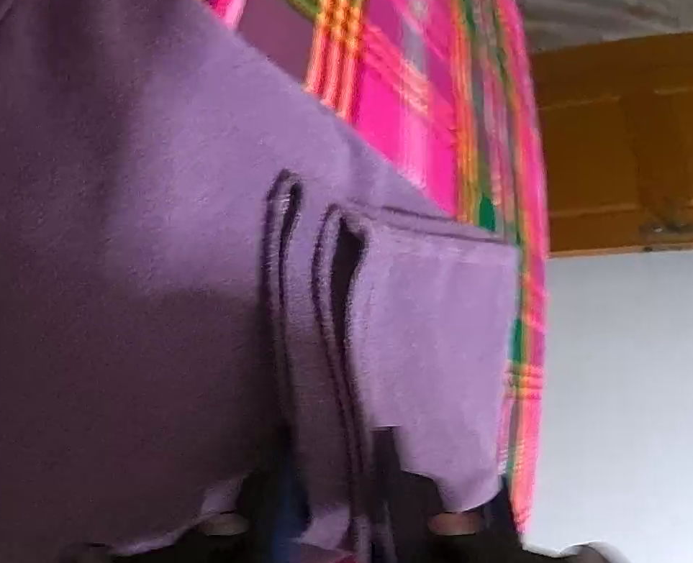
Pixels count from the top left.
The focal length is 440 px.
The plaid bedspread at (383, 45) is at a depth of 21.2 cm.
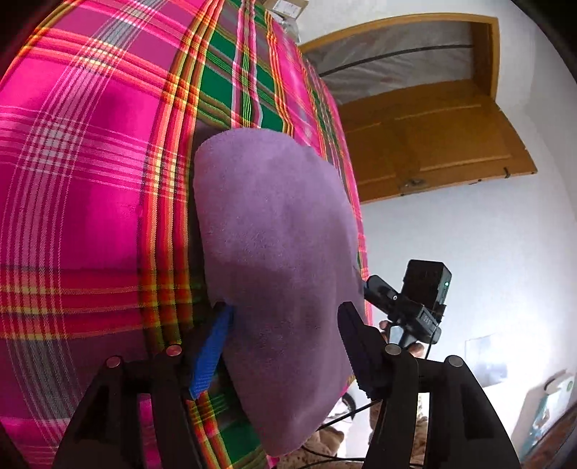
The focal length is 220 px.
The folded purple fleece cloth at (273, 252) is at a depth of 12.6 cm.
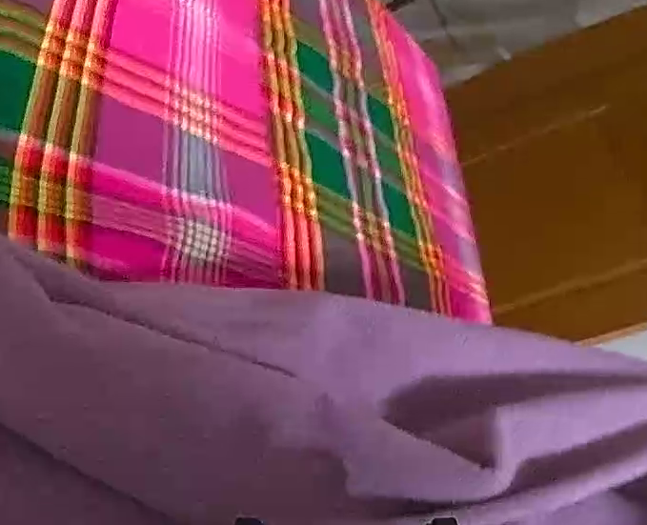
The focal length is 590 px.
The spot at pixel (553, 68) is at a depth of 170.0 cm.
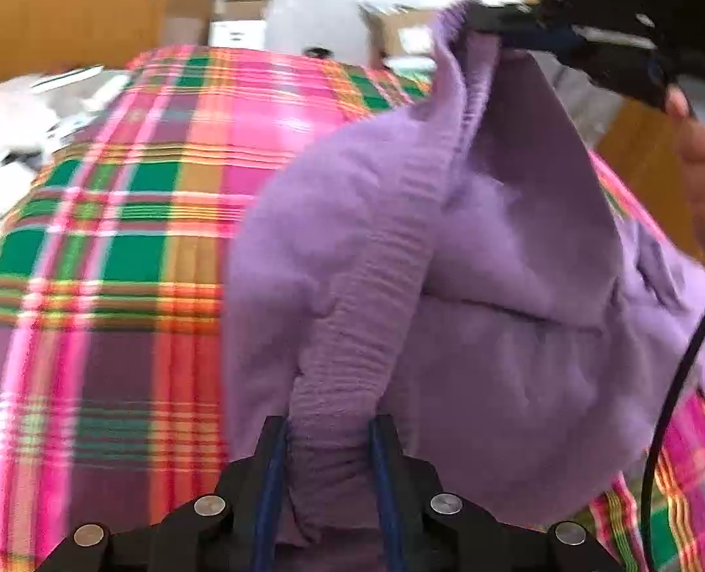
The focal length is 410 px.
The purple garment at (500, 279) is at a depth of 18.4 cm.
